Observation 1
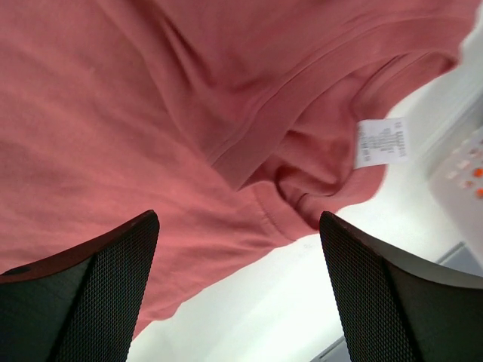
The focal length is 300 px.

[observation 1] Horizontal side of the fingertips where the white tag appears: right
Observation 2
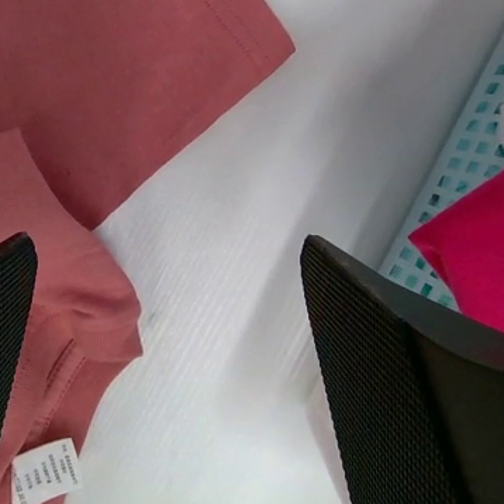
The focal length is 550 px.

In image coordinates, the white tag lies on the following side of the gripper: left.
